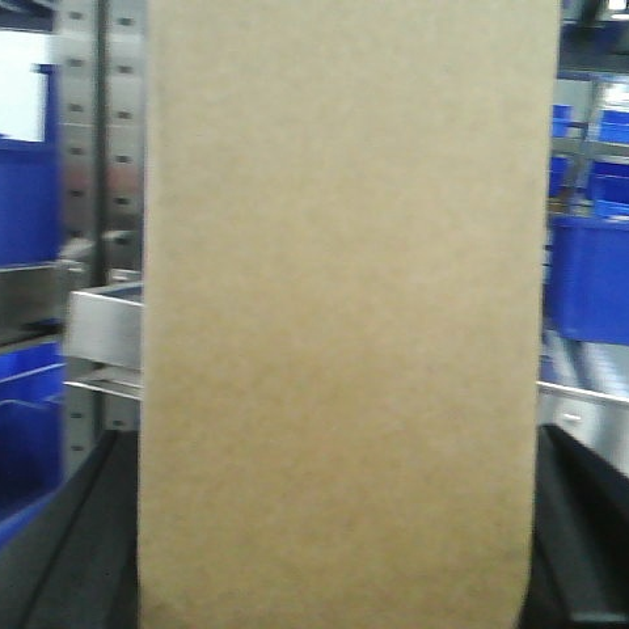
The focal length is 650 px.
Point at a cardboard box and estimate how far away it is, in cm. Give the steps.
Location: (350, 303)
Edges: (145, 310), (540, 318)
Apparent size = √((540 - 145)² + (318 - 310)²) = 395 px
Actual size ≈ 4.7 cm
Distance from the camera = focal length × actual size / apparent size = 650 × 4.7 / 395 = 7.7 cm
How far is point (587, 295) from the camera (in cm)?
88.8
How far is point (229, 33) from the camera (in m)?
0.07
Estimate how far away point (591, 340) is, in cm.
89.7
